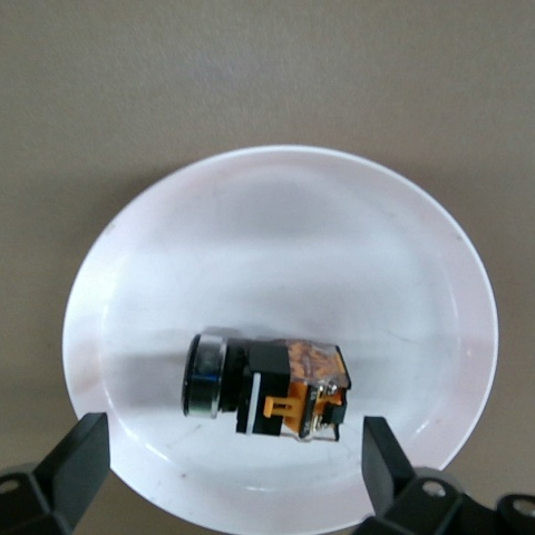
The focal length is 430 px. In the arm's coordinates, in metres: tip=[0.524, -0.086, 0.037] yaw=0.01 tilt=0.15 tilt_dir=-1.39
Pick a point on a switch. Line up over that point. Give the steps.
Switch: at (268, 386)
Spot straight below the gripper: (239, 416)
Offset right in the image ≈ 0.011 m
Offset up in the image ≈ 0.013 m
Image right, in the arm's axes = (cos(yaw), sin(yaw)) = (cos(0.01), sin(0.01)) = (1.000, 0.010)
Image up, in the arm's axes = (-sin(yaw), cos(yaw)) = (-0.010, 1.000)
Move = offset right × image right + offset up × image up = 0.011 × (1.000, 0.010) + 0.013 × (-0.010, 1.000) = (0.011, 0.013) m
New position = tip + move = (0.524, -0.086) + (0.011, 0.013) = (0.535, -0.073) m
Length of the move = √(0.011² + 0.013²) = 0.017 m
Lined up to begin with (within 0.02 m)? 0.017 < 0.02, so yes
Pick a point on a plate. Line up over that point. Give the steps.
Plate: at (356, 258)
Spot straight below the gripper: (239, 416)
Offset right in the image ≈ 0.052 m
Offset up in the image ≈ 0.054 m
Image right, in the arm's axes = (cos(yaw), sin(yaw)) = (cos(0.01), sin(0.01)) = (1.000, 0.010)
Image up, in the arm's axes = (-sin(yaw), cos(yaw)) = (-0.010, 1.000)
Move = offset right × image right + offset up × image up = 0.052 × (1.000, 0.010) + 0.054 × (-0.010, 1.000) = (0.051, 0.055) m
New position = tip + move = (0.524, -0.086) + (0.051, 0.055) = (0.575, -0.031) m
Length of the move = √(0.051² + 0.055²) = 0.075 m
Lined up to begin with (within 0.02 m)? 0.075 ≥ 0.02, so no
